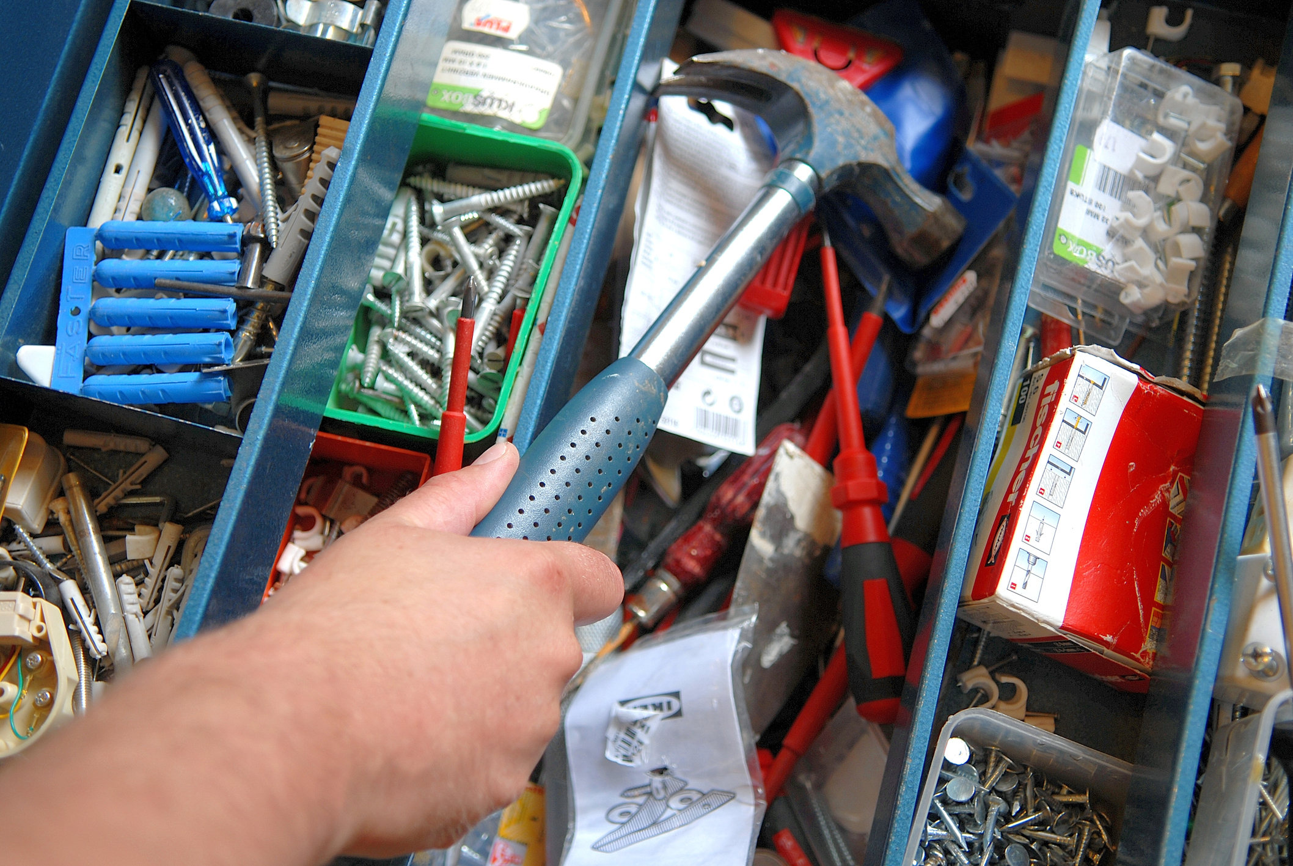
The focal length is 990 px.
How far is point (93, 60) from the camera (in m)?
0.38
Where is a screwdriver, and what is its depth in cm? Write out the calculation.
Location: (864, 536)
Endpoints: (825, 230), (887, 723)
Size in the image = √((887 − 825)² + (723 − 230)²) = 497 px
Physical size ≈ 19.4 cm
Distance from the camera = focal length × physical size ÷ size in the image = 990 × 19.4 ÷ 497 = 38.6 cm
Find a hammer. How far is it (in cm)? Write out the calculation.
Location: (666, 348)
Endpoints: (519, 538), (864, 96)
Size in the image = √((864 − 519)² + (538 − 96)²) = 561 px
Physical size ≈ 22.8 cm
Distance from the camera = focal length × physical size ÷ size in the image = 990 × 22.8 ÷ 561 = 40.2 cm
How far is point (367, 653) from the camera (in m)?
0.24
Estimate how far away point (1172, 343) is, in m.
0.40
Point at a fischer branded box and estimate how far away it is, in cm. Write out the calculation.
Location: (1086, 514)
Endpoints: (1063, 659), (1112, 352)
Size in the image = √((1112 − 1063)² + (659 − 352)²) = 311 px
Physical size ≈ 10.6 cm
Distance from the camera = focal length × physical size ÷ size in the image = 990 × 10.6 ÷ 311 = 33.7 cm
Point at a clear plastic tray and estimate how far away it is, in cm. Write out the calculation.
Location: (1135, 195)
Endpoints: (1094, 335), (1172, 66)
Size in the image = √((1172 − 1094)² + (335 − 66)²) = 280 px
Physical size ≈ 11.3 cm
Distance from the camera = focal length × physical size ÷ size in the image = 990 × 11.3 ÷ 280 = 40.0 cm
